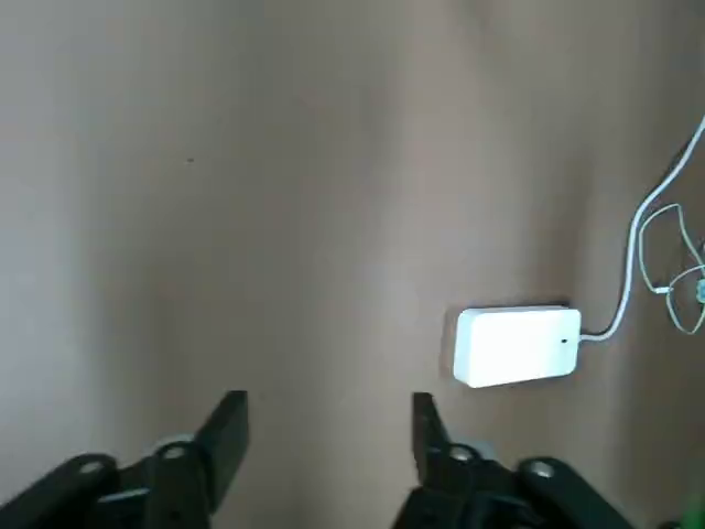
how far forward must the claw go to be level with the phone charger
Answer: 13 inches
How far must the arm move sideways so the gripper is aligned with the phone charger?
Answer: 7 inches to the right
